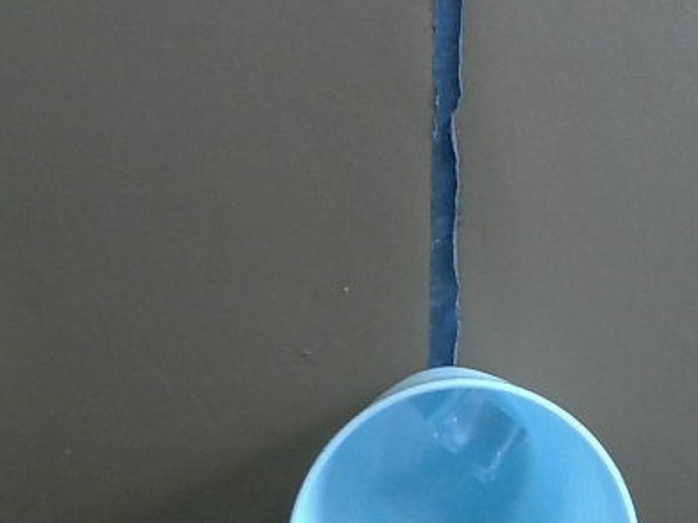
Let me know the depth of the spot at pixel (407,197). 26.5 cm
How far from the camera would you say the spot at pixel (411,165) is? 26.5 cm
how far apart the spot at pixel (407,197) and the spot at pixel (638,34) 9.2 cm
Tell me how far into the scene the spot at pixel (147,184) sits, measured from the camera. 27.3 cm
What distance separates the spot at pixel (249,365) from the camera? 27.2 cm
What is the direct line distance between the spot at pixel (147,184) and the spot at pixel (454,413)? 12.2 cm
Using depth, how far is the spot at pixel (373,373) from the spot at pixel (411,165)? 6.8 cm
